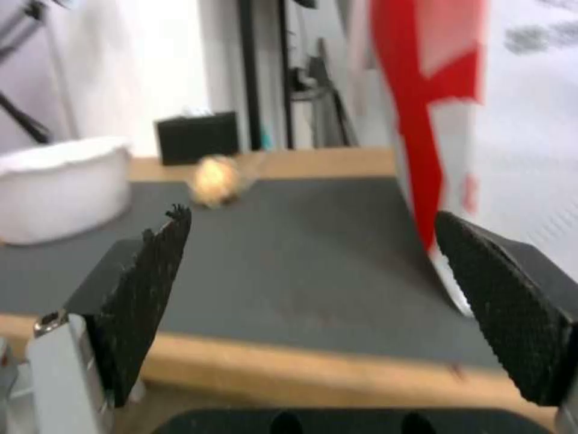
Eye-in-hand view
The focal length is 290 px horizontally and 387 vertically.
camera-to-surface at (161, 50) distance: 893 mm
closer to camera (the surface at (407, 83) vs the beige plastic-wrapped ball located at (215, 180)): The surface at (407, 83)
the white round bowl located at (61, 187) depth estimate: 438 mm
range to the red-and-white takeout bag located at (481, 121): 227 mm
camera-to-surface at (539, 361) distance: 73 mm
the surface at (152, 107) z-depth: 948 mm
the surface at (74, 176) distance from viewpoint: 442 mm
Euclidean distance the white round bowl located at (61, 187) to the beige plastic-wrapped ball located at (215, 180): 228 mm
